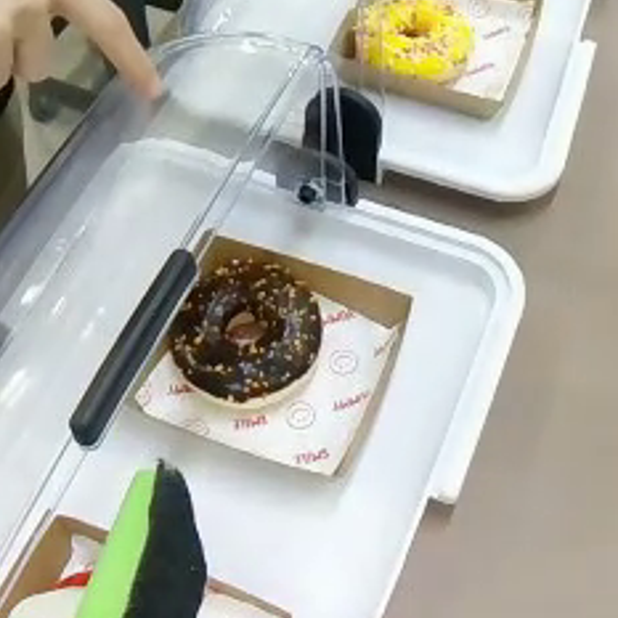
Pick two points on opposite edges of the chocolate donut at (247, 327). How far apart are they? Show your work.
Real size ~ 8.9 cm
Opposite edges: (202, 390), (293, 277)
Size in the image = sqrt((293 - 202)**2 + (390 - 277)**2) = 145 px
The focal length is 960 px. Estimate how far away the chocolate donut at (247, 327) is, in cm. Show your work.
Depth = focal length * real size / size in the image = 960 * 8.9 / 145 = 58.9 cm
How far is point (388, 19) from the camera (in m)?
0.742
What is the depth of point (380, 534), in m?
0.515
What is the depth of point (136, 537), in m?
0.115
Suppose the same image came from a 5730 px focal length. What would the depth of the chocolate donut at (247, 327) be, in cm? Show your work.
Depth = focal length * real size / size in the image = 5730 * 8.9 / 145 = 351.7 cm
